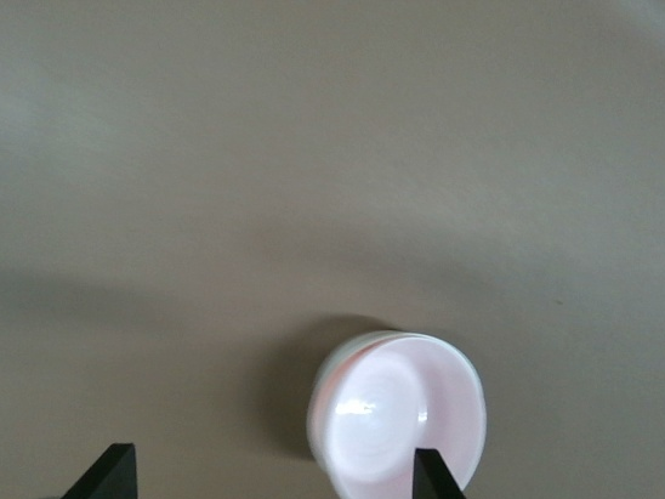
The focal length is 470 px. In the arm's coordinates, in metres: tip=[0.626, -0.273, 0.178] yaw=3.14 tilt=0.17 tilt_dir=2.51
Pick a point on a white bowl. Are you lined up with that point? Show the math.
White bowl: pixel (333, 375)
Where the gripper would land: (255, 338)
Error right in the picture ≈ 0.050 m
Error up in the picture ≈ -0.021 m
Picture right, in the arm's axes = (cos(yaw), sin(yaw)) = (cos(3.14), sin(3.14)) = (-1.000, 0.002)
Picture up, in the arm's axes = (-sin(yaw), cos(yaw)) = (-0.002, -1.000)
Move = error right × picture right + error up × picture up = 0.050 × (-1.000, 0.002) + (-0.021) × (-0.002, -1.000) = (-0.050, 0.021) m
Goal = tip + move = (0.626, -0.273) + (-0.050, 0.021) = (0.576, -0.252) m
Length of the move = √((-0.050)² + 0.021²) = 0.054 m
Lined up (within 0.02 m)? 0.054 ≥ 0.02, so no
